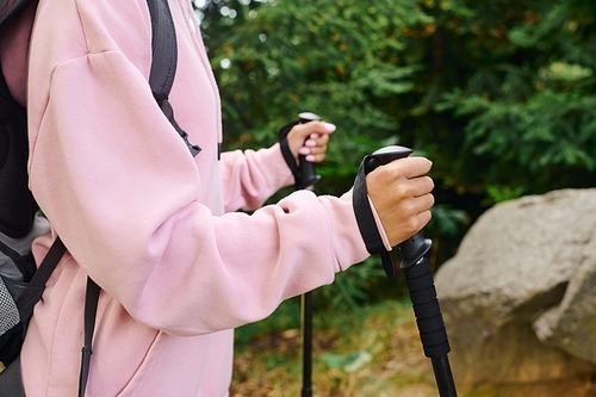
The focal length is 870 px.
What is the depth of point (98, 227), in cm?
108.5
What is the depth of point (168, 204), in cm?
109.4
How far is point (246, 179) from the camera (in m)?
1.627
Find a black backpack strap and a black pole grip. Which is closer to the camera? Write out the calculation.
Black backpack strap: at (39, 279), depth ≈ 121.3 cm
Black pole grip: at (303, 166), depth ≈ 163.1 cm
Compare the depths: 121.3 < 163.1
Closer to the camera: black backpack strap
